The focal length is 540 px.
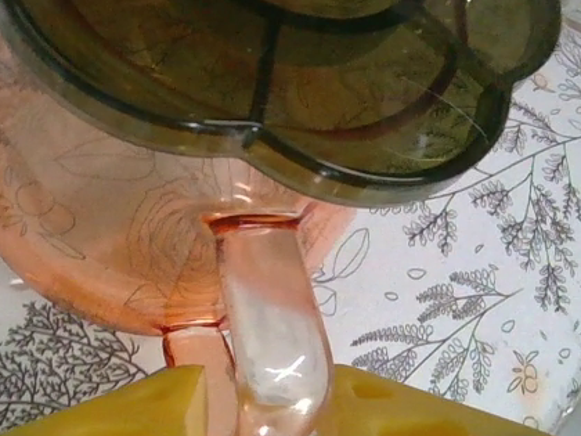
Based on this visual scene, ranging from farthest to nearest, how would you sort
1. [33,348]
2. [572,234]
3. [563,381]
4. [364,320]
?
1. [572,234]
2. [563,381]
3. [364,320]
4. [33,348]

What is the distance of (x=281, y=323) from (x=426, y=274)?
0.112m

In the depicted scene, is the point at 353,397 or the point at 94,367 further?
the point at 94,367

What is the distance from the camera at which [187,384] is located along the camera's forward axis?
8.2 cm

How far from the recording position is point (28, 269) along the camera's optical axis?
129mm

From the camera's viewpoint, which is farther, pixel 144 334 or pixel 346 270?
pixel 346 270

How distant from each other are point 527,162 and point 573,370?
7.9cm

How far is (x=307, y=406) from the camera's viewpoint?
7.8 centimetres

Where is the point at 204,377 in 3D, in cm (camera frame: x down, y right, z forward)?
(2.6, -1.4, 8.8)

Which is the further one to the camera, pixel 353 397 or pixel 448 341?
pixel 448 341

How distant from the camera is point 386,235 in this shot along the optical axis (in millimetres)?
180

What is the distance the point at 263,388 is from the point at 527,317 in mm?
144

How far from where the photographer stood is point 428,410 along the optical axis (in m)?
0.074

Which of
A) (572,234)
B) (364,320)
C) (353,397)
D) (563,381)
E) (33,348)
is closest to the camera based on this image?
(353,397)

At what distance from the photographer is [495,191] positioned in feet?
0.678

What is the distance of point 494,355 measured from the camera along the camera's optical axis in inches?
7.10

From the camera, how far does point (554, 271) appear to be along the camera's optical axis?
0.204 meters

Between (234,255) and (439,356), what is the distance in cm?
11.3

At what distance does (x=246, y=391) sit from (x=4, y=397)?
0.079 metres

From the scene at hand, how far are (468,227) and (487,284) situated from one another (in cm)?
2.0

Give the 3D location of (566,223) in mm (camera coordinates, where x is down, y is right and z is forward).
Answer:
(2, 106, 215)

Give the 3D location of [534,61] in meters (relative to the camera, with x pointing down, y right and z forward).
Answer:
(-0.025, 0.038, 0.086)

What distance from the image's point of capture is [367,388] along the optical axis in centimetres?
8.3
